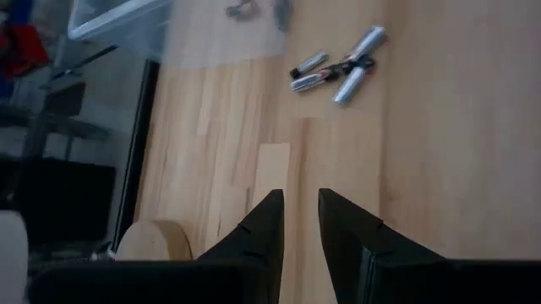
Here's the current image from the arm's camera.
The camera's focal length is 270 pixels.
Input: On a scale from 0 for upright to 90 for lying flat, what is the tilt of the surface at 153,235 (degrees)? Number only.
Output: 85
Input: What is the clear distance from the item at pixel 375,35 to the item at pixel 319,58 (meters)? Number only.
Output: 0.029
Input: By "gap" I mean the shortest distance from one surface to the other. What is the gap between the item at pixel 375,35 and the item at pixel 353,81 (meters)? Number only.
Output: 0.009
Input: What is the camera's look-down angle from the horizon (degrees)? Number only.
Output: 52
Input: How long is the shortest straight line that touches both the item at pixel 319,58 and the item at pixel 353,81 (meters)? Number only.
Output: 0.041
